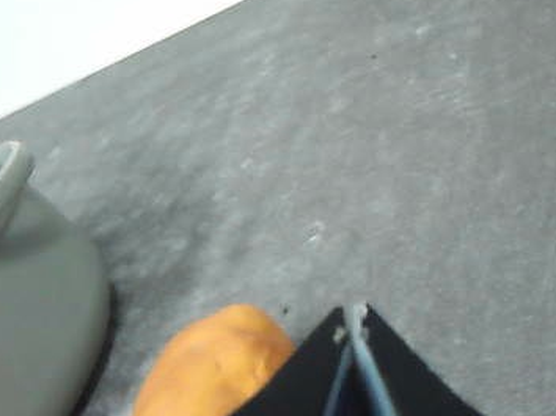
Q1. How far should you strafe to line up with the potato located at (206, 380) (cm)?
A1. About 4.7 centimeters to the left.

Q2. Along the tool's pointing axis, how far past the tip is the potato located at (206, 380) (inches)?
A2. Something like 2.9 inches.

